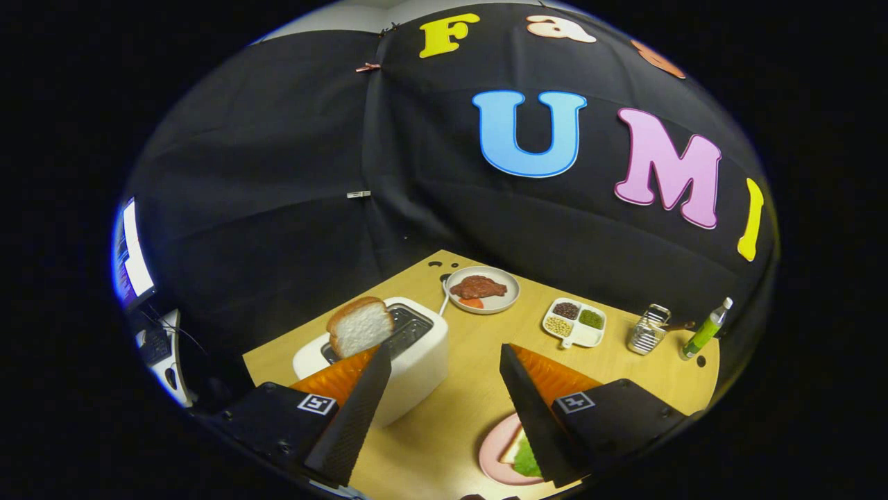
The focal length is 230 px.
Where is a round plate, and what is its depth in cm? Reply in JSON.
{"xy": [507, 301], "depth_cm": 57.9}
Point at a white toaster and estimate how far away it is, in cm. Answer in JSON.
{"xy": [417, 361], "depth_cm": 24.1}
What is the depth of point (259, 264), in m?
0.614
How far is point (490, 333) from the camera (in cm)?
47.2
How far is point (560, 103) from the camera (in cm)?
42.2
